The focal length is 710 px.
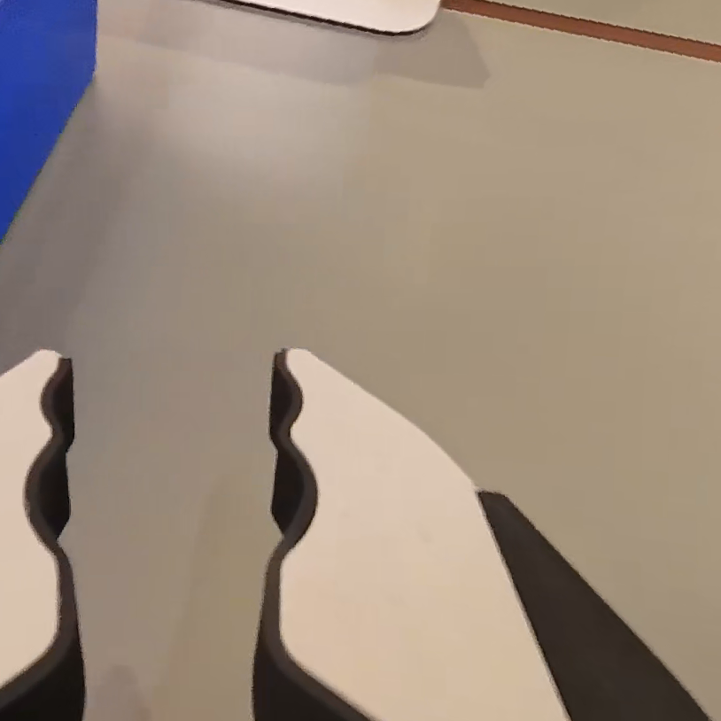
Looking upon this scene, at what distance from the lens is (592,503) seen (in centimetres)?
28.0

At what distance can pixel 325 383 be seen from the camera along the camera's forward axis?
4.62 inches

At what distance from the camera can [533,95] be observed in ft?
1.446

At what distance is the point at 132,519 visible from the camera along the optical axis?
0.758 feet

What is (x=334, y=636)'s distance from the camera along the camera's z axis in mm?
73

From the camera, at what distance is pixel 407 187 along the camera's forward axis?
1.220 ft

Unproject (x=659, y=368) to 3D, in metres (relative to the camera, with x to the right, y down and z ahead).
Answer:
(0.112, 0.006, 0.329)

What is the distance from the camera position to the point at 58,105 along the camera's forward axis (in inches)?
12.74

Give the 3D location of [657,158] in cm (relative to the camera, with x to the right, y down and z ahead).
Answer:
(14.0, -9.8, 42.2)

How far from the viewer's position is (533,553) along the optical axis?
9.0cm

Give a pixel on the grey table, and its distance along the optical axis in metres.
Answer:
(522, 251), 0.358 metres
